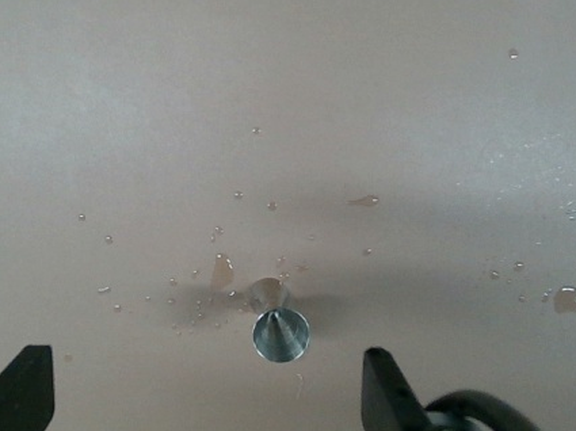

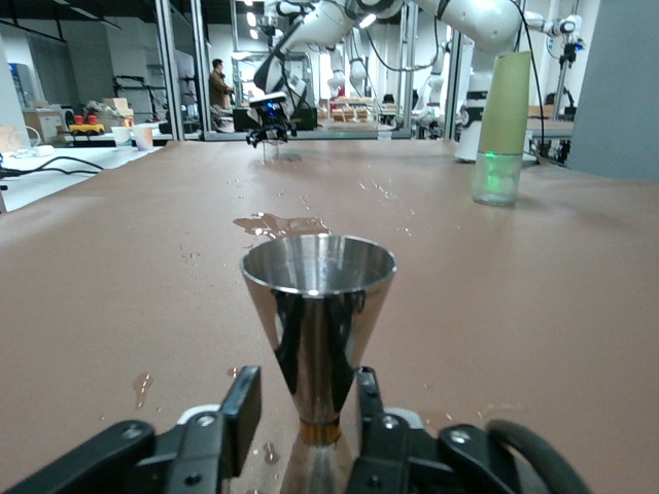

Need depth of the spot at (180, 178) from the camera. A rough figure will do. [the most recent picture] 894 mm.
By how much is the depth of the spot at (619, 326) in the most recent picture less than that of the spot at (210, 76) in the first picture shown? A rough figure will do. 219 mm.
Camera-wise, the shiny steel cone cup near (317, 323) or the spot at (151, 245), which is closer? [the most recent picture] The shiny steel cone cup near (317, 323).
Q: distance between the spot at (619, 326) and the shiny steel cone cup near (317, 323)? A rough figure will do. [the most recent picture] 296 mm.
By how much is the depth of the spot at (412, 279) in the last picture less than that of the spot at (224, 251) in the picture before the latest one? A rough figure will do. 159 mm.
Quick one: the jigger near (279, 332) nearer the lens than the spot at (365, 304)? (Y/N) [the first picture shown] Y.
